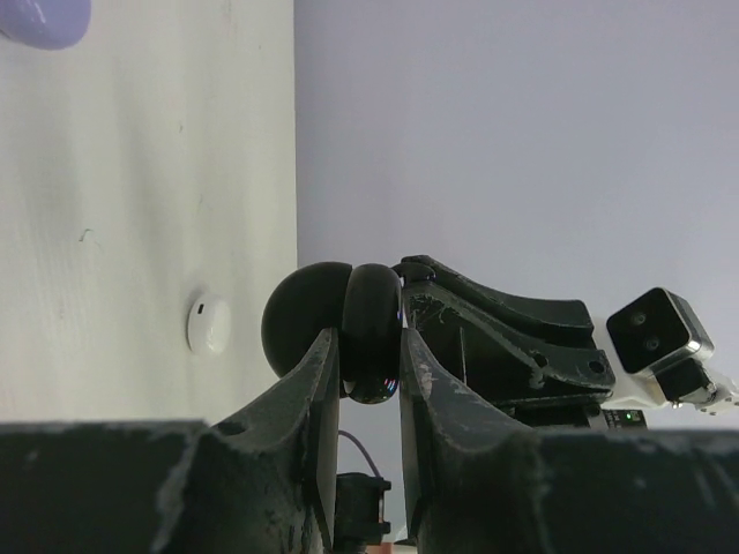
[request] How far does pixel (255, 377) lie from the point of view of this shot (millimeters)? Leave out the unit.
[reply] 505
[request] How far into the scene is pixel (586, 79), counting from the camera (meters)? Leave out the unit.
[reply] 0.702
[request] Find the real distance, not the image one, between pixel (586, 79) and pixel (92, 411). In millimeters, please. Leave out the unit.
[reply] 772
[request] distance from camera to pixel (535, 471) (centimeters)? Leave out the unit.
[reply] 3.2
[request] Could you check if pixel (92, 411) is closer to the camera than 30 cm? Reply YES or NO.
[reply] YES
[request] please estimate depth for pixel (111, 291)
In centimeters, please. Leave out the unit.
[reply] 23.2
